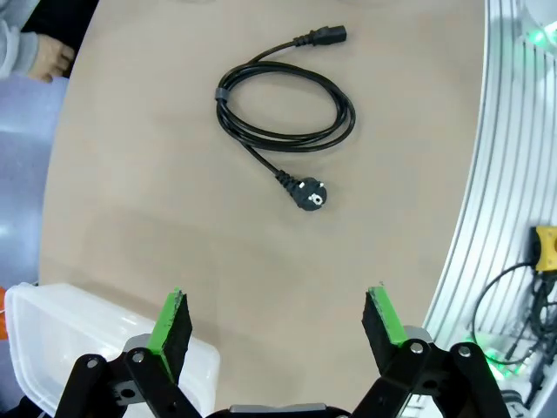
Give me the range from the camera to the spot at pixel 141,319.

39.8 cm

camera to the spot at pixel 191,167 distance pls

38.2 cm

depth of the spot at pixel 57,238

42.2 cm

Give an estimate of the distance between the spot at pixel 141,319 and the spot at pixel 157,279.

6.6 cm

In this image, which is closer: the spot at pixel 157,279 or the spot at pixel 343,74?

The spot at pixel 343,74

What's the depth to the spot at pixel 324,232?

36.7 cm

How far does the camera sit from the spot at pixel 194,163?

38.0 cm

